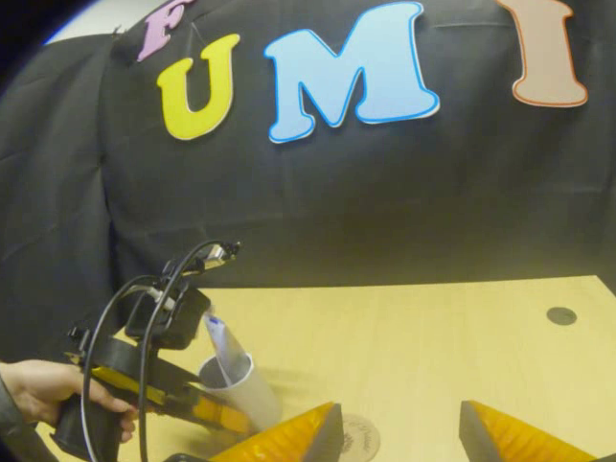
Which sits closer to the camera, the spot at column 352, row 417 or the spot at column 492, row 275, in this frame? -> The spot at column 352, row 417.
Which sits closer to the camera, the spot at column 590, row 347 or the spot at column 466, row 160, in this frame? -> The spot at column 590, row 347.
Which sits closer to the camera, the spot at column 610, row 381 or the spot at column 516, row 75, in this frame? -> The spot at column 610, row 381.
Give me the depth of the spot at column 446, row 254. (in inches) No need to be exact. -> About 21in.
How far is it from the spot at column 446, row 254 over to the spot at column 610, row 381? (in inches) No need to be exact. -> About 16in.
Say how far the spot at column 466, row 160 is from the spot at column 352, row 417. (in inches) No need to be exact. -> About 19in.
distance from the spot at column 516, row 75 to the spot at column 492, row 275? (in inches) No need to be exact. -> About 17in.
